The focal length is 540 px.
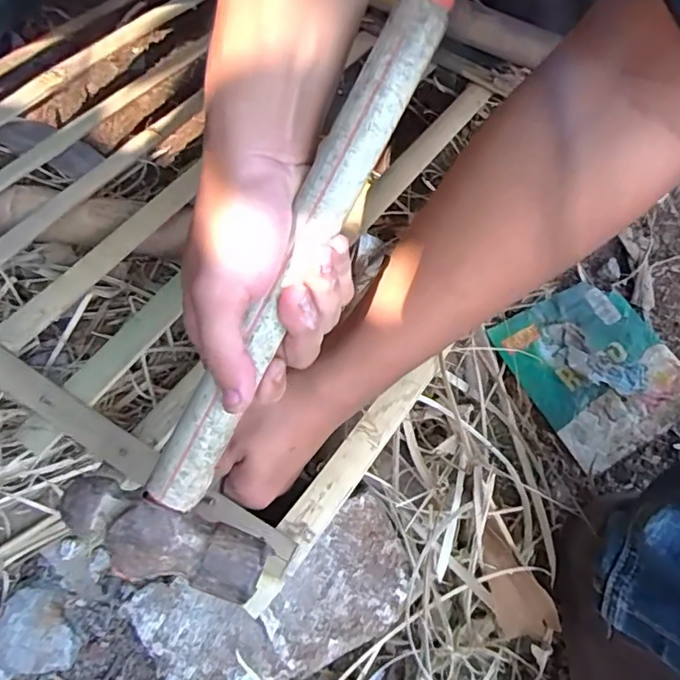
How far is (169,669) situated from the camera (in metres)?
0.32

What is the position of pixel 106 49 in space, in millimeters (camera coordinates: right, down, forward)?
(-232, -288, 520)

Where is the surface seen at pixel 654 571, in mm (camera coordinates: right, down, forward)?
(164, 120, 284)

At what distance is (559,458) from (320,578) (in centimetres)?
20.8

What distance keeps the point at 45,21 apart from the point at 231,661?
0.64 m

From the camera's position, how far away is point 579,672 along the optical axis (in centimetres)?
32.5

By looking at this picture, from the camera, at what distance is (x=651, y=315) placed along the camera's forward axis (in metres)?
0.45

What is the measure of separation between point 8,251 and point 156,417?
190mm

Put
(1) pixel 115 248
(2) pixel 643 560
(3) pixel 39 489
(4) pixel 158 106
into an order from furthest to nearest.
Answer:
1. (4) pixel 158 106
2. (1) pixel 115 248
3. (3) pixel 39 489
4. (2) pixel 643 560

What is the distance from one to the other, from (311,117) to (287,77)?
20 millimetres

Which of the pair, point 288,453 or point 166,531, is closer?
point 166,531

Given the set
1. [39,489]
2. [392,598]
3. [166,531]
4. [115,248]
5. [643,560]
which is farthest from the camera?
[115,248]

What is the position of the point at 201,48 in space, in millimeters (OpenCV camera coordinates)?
(-140, -293, 527)

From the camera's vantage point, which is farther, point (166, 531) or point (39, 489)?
point (39, 489)

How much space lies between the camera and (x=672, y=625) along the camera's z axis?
0.27 metres

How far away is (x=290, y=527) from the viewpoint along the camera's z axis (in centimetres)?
32.5

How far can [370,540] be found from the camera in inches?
13.24

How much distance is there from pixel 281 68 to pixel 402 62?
5.5 cm

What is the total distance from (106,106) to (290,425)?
35.6cm

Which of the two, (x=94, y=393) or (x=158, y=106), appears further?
(x=158, y=106)

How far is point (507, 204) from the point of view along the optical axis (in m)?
0.24

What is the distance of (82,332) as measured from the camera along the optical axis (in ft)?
1.37

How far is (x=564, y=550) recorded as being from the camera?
0.37 m
